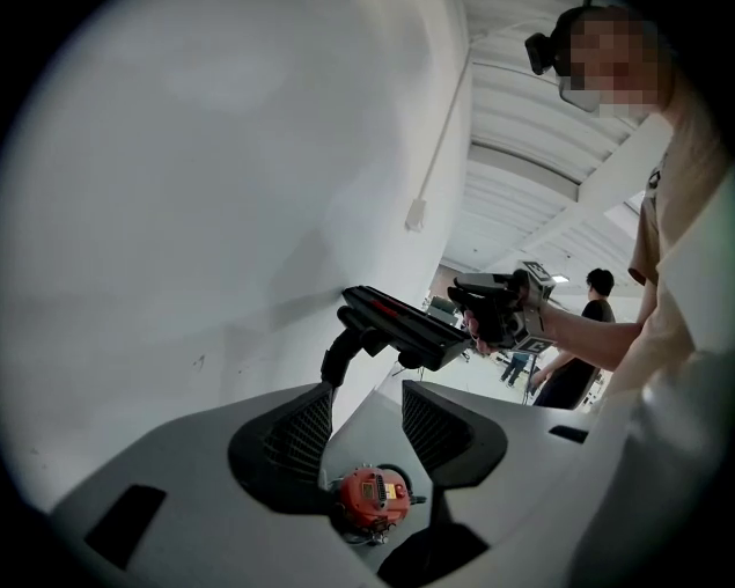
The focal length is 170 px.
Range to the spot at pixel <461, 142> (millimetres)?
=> About 839 millimetres.
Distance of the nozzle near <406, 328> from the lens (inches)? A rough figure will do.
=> I'd estimate 9 inches.
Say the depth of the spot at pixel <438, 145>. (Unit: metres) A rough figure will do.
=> Approximately 0.51 metres.
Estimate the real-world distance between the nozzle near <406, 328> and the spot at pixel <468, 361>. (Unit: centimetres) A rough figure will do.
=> About 442 centimetres.
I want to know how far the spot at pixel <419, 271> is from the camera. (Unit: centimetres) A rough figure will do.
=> Somewhere near 112 centimetres.
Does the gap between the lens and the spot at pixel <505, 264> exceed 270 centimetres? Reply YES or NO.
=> YES
